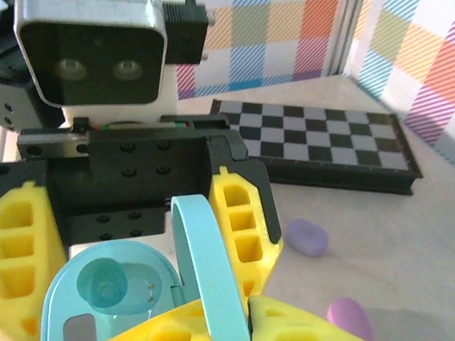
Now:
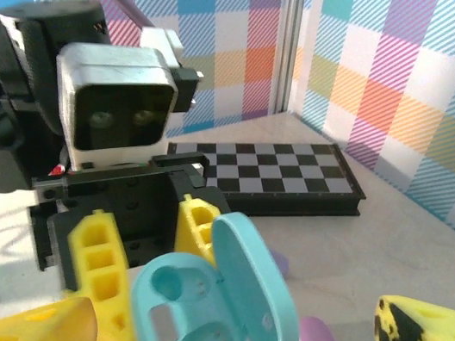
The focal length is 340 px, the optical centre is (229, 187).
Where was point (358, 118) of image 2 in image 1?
[424, 86]
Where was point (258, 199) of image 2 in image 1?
[302, 167]
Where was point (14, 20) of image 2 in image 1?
out of view
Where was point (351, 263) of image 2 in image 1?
[397, 246]
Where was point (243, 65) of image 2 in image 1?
[300, 19]
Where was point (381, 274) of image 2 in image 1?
[429, 261]
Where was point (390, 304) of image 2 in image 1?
on the gripper
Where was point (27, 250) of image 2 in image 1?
hidden
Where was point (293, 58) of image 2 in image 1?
[357, 13]
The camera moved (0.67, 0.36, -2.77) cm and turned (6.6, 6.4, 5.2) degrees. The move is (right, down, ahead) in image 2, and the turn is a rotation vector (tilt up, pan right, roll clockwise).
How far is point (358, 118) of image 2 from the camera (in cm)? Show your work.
In image 1: (424, 86)
Lens distortion: small
Without the rotation = (424, 86) rotated by (-6.6, -6.4, -5.2) degrees = (365, 117)
Disparity in x = 365 - 358 = 7 px, too small to triangulate
Depth by eye ≈ 74.8 cm
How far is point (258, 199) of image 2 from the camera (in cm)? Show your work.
In image 1: (302, 167)
Lens distortion: small
Without the rotation = (302, 167) rotated by (-6.6, -6.4, -5.2) degrees = (263, 201)
Disparity in x = 263 - 258 = 5 px, too small to triangulate
Depth by eye ≈ 57.8 cm
